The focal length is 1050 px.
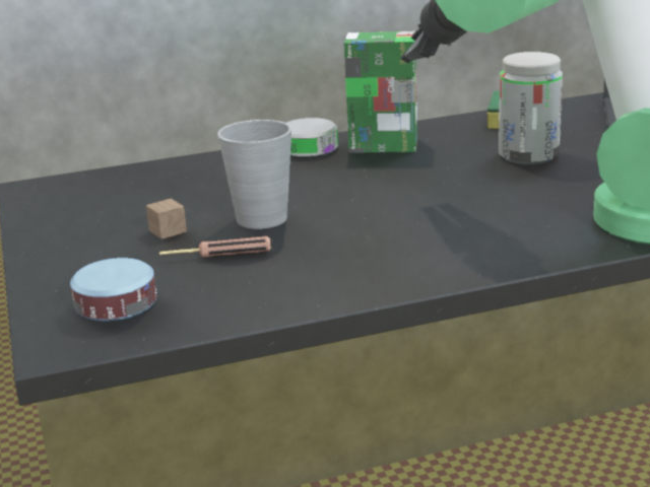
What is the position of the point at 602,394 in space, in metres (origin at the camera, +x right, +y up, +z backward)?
(0.606, -0.329, -2.293)

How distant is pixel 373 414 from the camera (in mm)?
2122

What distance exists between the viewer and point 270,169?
47.91 inches

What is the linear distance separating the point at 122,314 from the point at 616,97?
58.0 cm

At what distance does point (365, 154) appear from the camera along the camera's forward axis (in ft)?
4.852

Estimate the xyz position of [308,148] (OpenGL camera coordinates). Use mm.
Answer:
(-24, 133, -1469)

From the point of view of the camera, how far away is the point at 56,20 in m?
1.644

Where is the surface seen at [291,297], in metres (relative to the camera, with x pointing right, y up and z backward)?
(-0.034, -0.056, -1.079)

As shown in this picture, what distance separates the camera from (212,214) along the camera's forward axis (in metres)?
1.301

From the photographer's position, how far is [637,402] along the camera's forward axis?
2.333 m

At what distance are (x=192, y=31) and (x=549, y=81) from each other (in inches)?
25.13

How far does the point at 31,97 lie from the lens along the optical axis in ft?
5.502

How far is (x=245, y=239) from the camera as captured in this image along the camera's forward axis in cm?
118.0

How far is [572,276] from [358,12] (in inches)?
32.87

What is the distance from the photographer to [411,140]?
147.1 centimetres

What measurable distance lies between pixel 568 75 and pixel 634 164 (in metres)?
0.869

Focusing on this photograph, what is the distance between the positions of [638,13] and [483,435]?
130.5 cm
